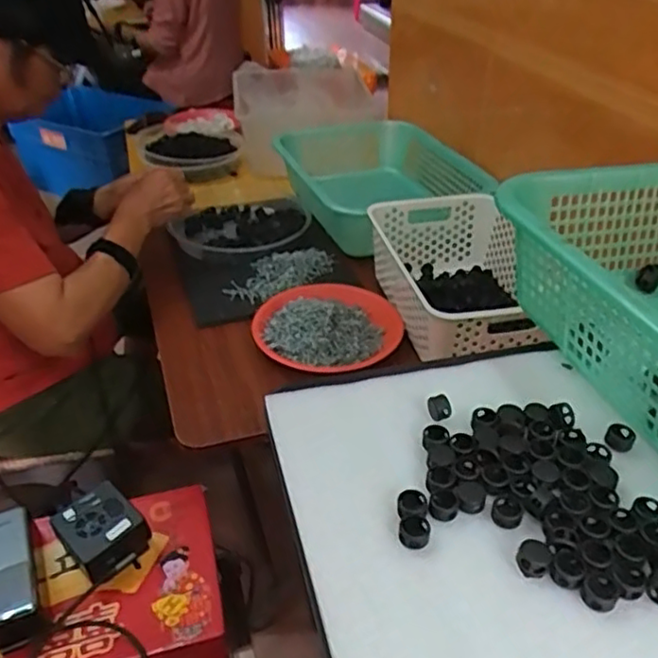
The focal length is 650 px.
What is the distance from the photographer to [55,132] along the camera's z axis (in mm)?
2395

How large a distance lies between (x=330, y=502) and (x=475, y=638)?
0.108 m

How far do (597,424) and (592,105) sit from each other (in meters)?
0.932

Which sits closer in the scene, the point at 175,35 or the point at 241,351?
the point at 241,351

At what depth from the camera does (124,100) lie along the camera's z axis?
8.294 feet

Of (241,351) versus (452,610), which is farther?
(241,351)

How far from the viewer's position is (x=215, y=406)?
0.782m

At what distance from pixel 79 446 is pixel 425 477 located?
785 mm

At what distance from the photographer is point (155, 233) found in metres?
1.046

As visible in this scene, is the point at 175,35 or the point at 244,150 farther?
the point at 175,35

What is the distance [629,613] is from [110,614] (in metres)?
0.523

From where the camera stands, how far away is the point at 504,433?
0.416 metres

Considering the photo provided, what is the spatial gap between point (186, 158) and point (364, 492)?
125.6 centimetres

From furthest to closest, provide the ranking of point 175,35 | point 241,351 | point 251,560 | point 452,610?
point 175,35 → point 251,560 → point 241,351 → point 452,610

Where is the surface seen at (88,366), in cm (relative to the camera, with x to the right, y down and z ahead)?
(-36.8, 5.7, 99.9)

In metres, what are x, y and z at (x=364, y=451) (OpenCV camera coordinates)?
(0.022, 0.077, 0.413)

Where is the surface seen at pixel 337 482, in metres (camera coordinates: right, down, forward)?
(0.005, 0.093, 0.394)

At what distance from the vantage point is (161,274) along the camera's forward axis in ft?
3.542

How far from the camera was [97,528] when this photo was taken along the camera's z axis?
27.11 inches

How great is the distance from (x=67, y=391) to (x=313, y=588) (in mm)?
761

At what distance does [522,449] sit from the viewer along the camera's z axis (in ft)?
1.340

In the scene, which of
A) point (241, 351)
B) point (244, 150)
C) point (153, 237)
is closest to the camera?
point (241, 351)

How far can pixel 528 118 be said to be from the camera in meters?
1.209
